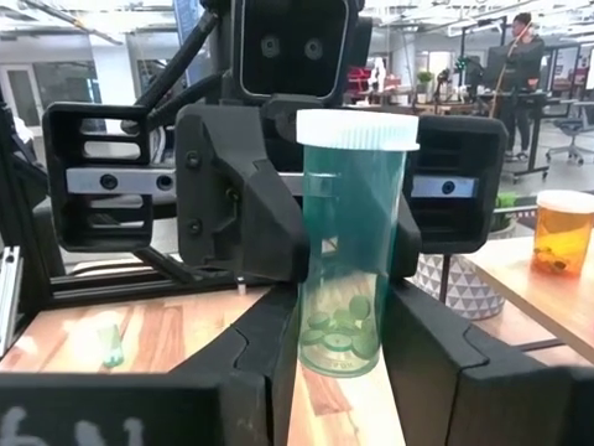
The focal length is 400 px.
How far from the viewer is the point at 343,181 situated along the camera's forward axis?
8.7 cm

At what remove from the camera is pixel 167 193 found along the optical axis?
16.1cm

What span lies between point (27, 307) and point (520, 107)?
486.5 cm

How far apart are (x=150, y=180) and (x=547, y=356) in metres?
0.498

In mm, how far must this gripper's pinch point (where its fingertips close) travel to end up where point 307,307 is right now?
14

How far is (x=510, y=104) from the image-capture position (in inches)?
168.51

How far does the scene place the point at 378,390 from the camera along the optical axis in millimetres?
424

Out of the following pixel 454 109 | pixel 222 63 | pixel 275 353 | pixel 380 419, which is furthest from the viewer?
pixel 454 109

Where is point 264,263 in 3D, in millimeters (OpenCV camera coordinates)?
(-9, 11, 110)

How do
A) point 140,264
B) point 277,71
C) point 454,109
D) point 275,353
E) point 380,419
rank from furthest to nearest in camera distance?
point 454,109
point 140,264
point 380,419
point 277,71
point 275,353

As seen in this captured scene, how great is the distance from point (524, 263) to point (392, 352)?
332 millimetres

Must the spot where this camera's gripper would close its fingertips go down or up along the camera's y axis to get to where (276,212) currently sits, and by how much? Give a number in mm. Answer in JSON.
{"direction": "up", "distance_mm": 22}

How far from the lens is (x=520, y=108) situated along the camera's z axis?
431.1cm

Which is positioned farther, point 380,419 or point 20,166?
point 20,166

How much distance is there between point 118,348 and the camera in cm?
49.3

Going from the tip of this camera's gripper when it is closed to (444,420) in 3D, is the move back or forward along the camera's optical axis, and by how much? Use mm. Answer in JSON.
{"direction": "back", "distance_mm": 41}

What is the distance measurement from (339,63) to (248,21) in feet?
0.141

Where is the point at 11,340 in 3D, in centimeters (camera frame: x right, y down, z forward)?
(-38.1, 15.6, 52.9)

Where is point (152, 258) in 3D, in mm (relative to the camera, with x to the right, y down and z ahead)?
(-221, 54, 615)

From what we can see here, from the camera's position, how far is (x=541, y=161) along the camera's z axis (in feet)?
14.900

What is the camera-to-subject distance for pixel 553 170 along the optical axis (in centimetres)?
429.6

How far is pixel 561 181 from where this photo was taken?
386.0 cm

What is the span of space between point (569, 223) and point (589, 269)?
6.0 cm

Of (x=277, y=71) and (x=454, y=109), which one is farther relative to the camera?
(x=454, y=109)

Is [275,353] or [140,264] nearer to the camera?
[275,353]

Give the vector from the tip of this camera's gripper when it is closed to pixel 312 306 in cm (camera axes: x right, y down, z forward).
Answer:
(-0.7, 0.1, -1.2)

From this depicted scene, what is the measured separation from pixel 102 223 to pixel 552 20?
573.0 centimetres
